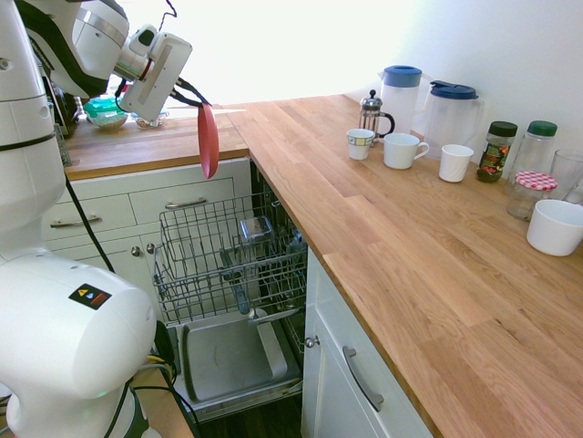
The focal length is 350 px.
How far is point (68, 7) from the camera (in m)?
0.46
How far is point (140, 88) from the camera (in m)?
0.78
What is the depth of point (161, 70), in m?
0.78
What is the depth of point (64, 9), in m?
0.45
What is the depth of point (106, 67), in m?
0.63
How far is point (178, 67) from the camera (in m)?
0.79
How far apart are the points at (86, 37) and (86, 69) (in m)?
0.06
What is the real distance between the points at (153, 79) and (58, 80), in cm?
21.4
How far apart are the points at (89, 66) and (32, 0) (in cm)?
17.3
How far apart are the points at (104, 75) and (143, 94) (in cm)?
15.7
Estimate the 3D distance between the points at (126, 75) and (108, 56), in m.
0.12
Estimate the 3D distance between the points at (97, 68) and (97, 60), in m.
0.01
